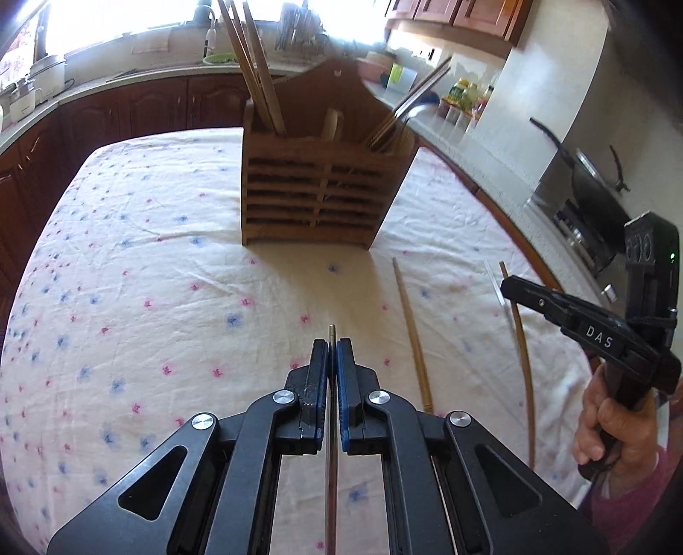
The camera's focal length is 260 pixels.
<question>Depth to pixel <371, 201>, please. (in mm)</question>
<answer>around 245 millimetres</answer>
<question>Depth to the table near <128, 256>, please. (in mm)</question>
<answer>around 206 millimetres</answer>
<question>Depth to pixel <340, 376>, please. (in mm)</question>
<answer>around 93 millimetres</answer>
